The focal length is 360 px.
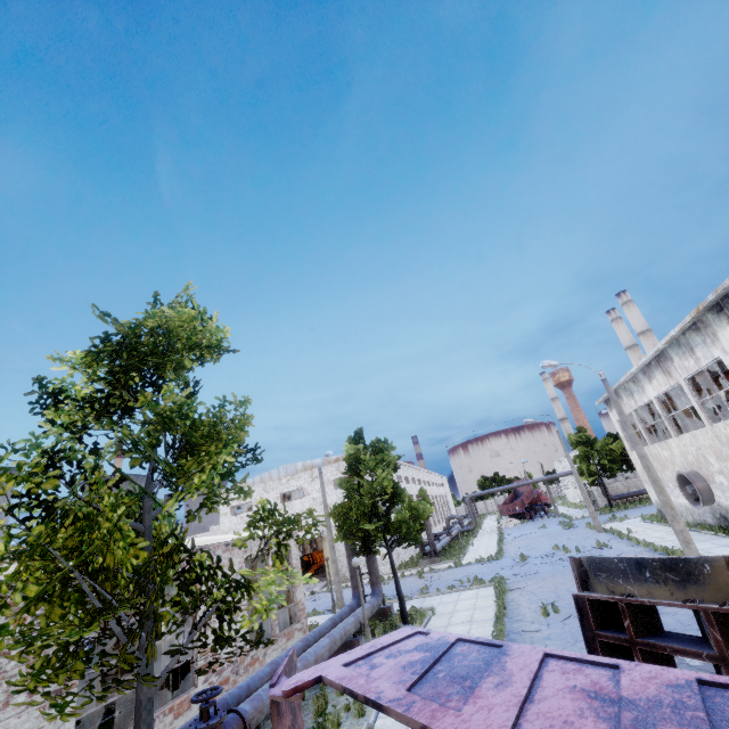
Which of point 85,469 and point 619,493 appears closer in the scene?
point 85,469

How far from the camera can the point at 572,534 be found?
3197cm

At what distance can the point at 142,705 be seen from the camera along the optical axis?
5.15 metres

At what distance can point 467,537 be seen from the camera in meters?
45.2

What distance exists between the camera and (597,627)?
24.5ft

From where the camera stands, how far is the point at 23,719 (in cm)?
732

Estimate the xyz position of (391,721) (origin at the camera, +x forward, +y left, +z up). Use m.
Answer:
(9.05, -0.66, -8.86)

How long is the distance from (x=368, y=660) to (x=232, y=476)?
13.0ft

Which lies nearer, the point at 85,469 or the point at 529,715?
the point at 529,715

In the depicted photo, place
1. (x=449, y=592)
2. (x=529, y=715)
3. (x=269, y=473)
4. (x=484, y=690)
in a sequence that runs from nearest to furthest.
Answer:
(x=529, y=715) < (x=484, y=690) < (x=449, y=592) < (x=269, y=473)

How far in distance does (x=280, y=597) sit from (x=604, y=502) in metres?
55.2

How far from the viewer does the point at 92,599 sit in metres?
4.67

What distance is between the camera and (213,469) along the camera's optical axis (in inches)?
246

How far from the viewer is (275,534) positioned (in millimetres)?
6410

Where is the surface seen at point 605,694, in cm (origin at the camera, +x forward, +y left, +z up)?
(252, -166, -228)

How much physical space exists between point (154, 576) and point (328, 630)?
1178cm

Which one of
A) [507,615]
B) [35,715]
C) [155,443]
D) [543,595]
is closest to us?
[155,443]

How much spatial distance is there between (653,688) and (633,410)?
30.4m

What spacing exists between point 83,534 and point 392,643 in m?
4.13

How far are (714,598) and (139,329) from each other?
34.3 feet

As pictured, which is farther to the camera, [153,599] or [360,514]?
[360,514]

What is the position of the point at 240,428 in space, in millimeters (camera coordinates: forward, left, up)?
(6074, 2060, -1072)

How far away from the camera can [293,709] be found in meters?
4.66
